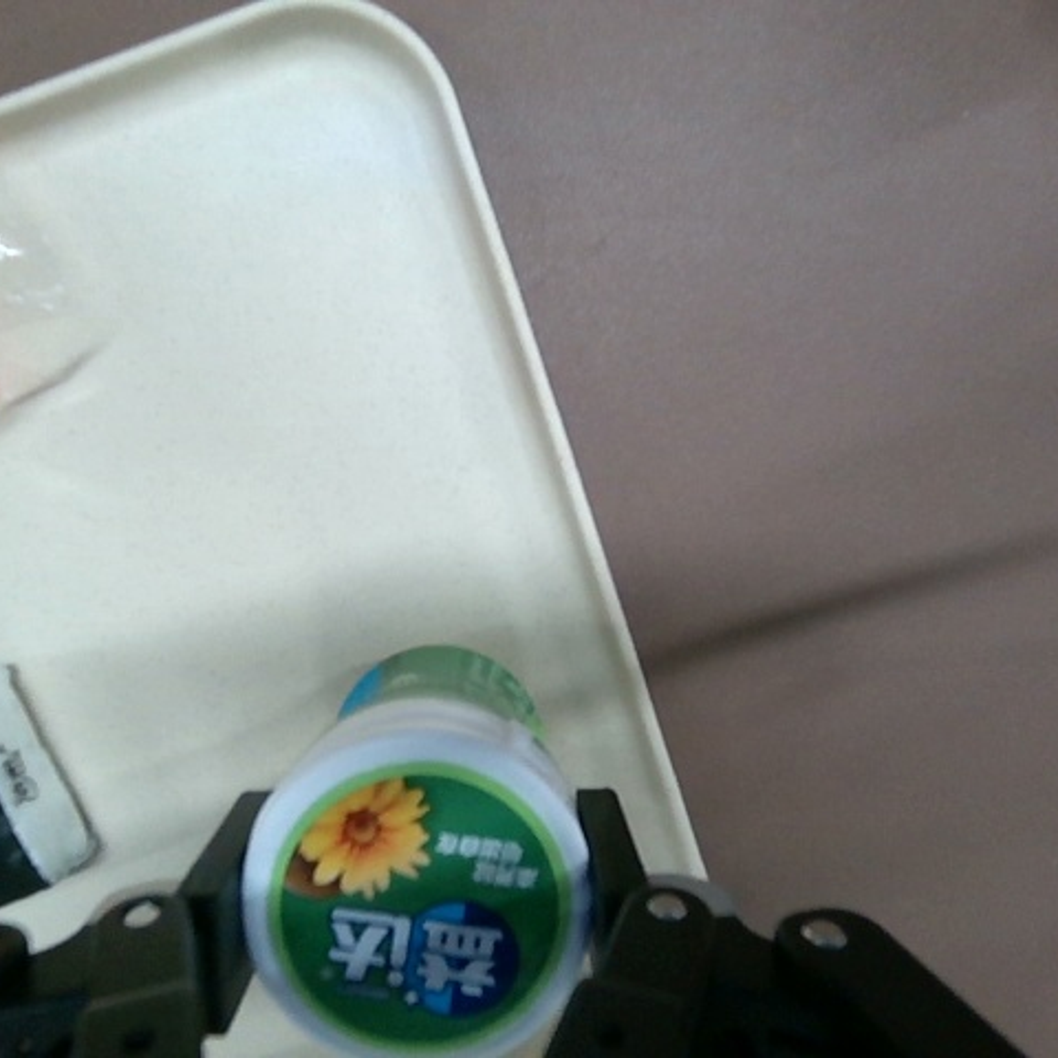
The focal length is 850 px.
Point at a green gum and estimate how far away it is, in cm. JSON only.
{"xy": [411, 898], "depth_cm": 12.8}
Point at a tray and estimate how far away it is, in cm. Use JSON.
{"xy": [303, 329], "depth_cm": 20.7}
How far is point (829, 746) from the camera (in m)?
0.22
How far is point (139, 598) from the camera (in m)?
0.22
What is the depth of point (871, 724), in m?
0.22
